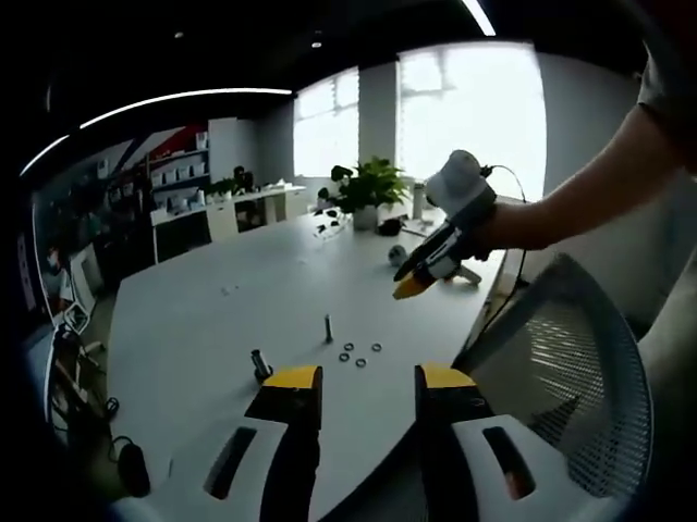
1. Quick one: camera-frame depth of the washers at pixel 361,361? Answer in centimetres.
37
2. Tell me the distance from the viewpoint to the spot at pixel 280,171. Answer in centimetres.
437
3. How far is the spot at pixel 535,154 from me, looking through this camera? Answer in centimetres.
160
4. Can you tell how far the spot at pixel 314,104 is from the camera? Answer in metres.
3.27
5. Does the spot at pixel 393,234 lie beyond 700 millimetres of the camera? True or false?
true
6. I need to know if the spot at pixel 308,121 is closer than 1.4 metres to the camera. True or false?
false
